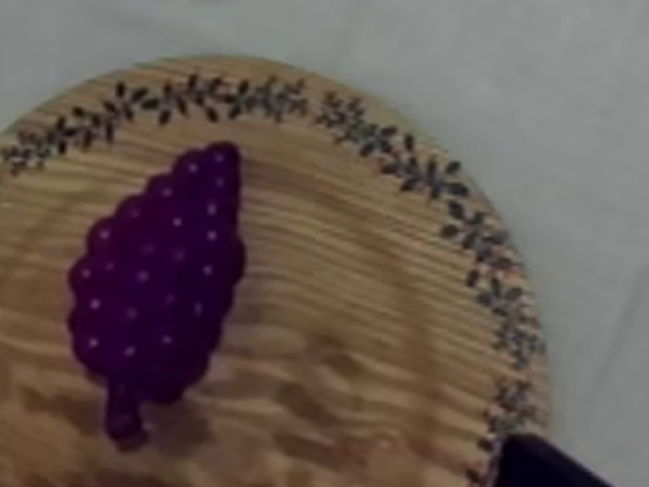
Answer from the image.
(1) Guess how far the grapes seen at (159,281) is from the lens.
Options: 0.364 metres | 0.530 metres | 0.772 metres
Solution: 0.364 metres
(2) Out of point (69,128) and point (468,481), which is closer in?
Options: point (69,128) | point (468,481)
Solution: point (468,481)
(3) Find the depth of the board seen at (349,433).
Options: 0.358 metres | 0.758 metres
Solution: 0.358 metres
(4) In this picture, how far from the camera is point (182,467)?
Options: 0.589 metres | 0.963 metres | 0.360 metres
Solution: 0.360 metres
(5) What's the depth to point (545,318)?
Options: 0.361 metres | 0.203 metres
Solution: 0.361 metres
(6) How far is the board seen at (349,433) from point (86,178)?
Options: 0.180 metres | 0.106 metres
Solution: 0.180 metres
